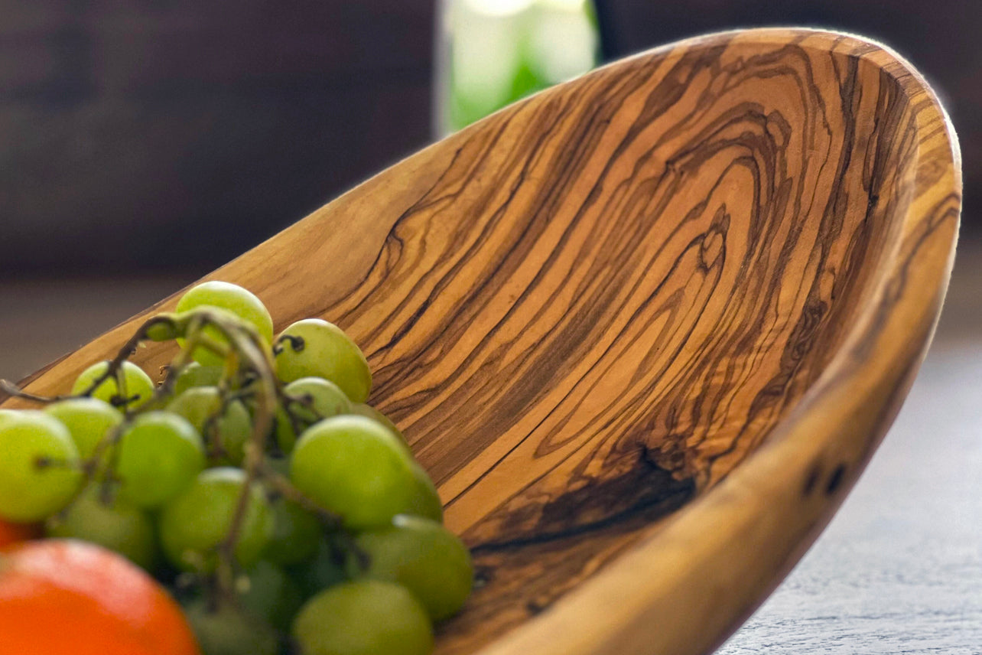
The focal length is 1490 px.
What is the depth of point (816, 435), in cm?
22.7
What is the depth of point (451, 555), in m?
0.267
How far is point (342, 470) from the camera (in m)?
0.257
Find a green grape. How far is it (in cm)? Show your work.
Location: (353, 470)
Opposite edges: (300, 439), (410, 502)
Size in pixels = sqrt((410 - 300)^2 + (502 - 439)^2) = 127 px
True size: about 2.2 cm
Distance = focal length * true size / size in pixels = 1490 * 2.2 / 127 = 25.8 cm
